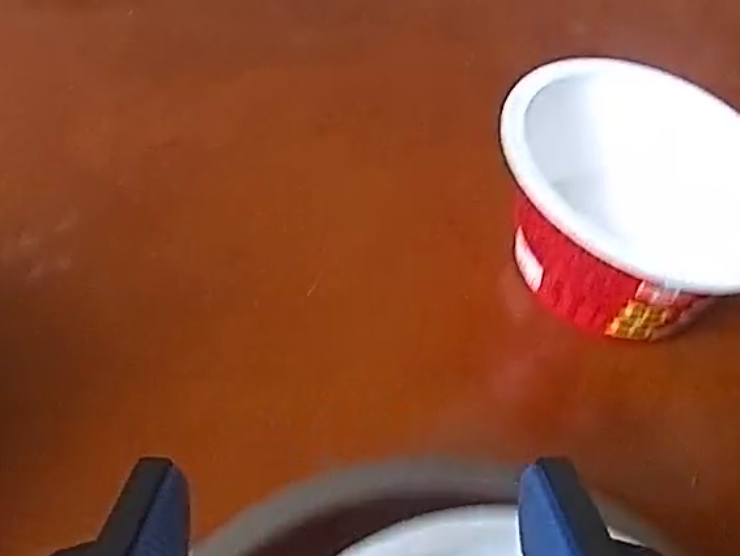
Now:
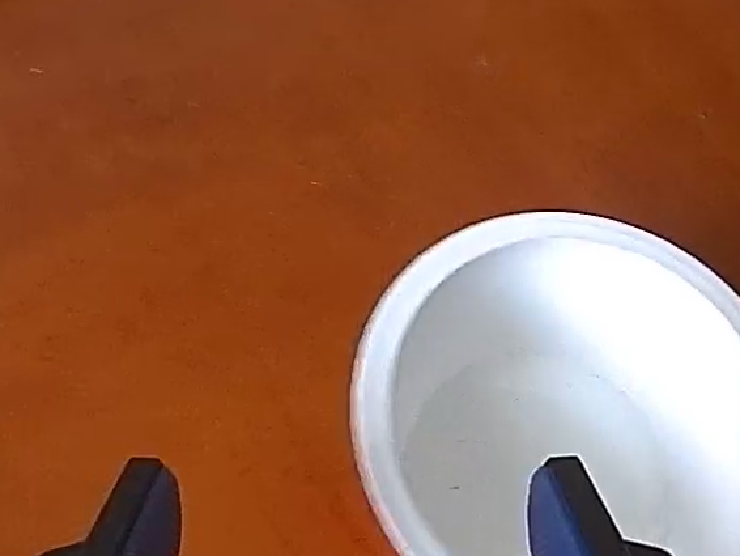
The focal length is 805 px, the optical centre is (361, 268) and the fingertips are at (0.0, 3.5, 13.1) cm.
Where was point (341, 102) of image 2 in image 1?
[467, 62]
